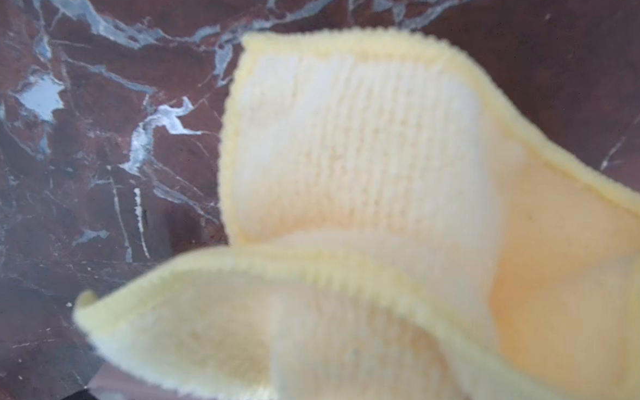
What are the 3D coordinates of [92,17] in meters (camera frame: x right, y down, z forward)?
(-0.075, -0.057, 0.129)

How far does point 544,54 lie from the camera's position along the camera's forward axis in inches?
3.74

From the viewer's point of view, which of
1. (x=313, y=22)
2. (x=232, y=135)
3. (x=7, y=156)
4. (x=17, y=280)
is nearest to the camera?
(x=232, y=135)

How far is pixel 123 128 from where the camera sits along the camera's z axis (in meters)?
0.15

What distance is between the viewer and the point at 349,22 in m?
0.11

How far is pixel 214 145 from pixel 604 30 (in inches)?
5.01

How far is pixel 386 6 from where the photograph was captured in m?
0.10

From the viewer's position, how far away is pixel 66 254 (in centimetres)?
18.5

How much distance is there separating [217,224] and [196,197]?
0.042 ft

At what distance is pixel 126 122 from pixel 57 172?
44mm

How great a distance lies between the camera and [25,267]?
0.644 ft

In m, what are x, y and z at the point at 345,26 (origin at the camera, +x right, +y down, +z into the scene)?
(0.008, -0.049, 0.107)

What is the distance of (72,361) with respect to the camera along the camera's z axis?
8.74 inches

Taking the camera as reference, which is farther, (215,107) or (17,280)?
(17,280)

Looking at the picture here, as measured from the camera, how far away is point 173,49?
0.13 metres

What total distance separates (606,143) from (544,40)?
1.41 inches

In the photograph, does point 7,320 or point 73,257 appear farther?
point 7,320
